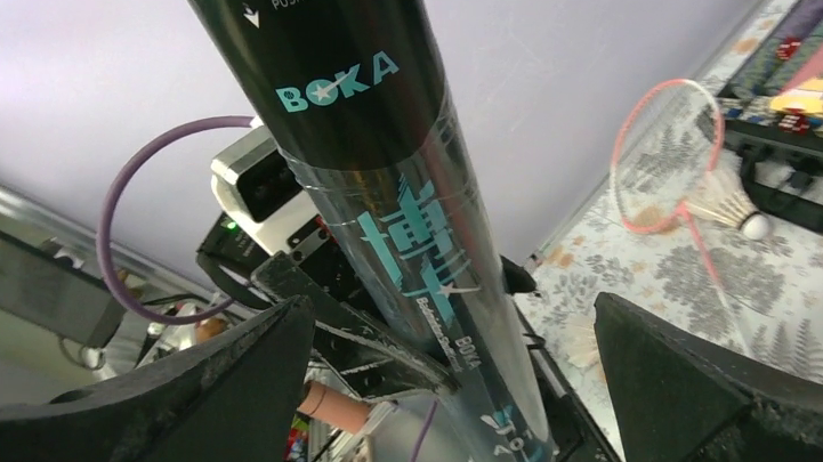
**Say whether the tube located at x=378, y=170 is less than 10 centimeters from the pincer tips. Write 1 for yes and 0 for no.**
1

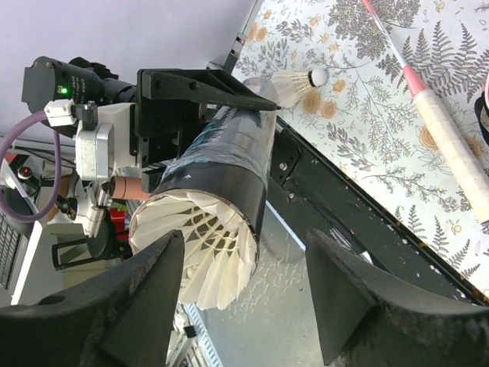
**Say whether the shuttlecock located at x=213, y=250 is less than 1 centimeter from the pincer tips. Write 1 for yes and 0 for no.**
0

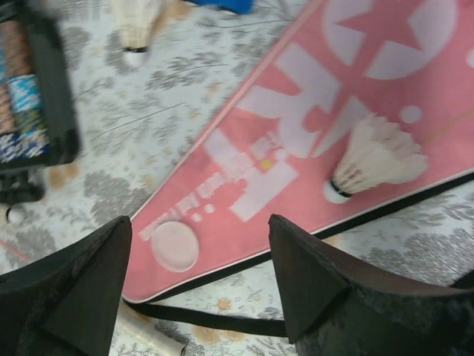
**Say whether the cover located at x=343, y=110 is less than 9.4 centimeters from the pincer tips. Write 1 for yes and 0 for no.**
0

